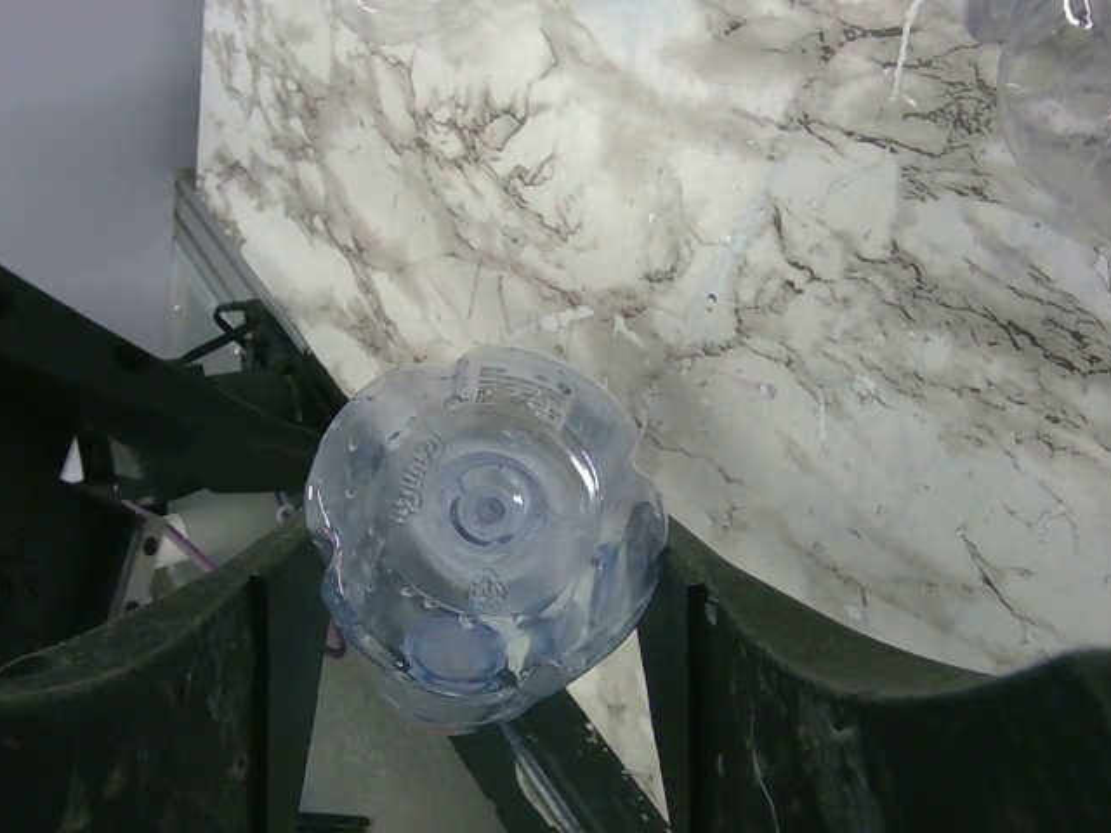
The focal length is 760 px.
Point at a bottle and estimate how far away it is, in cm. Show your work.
Position in the image: (486, 521)
Opposite edges: (430, 367), (543, 697)
Span in pixels = √((543 − 430)² + (697 − 367)²) = 349 px
Real span ≈ 5.6 cm
Distance = focal length × real span ÷ span in pixels = 760 × 5.6 ÷ 349 = 12.2 cm
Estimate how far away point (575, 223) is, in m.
0.31
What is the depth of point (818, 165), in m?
0.23
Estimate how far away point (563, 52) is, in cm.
29.7
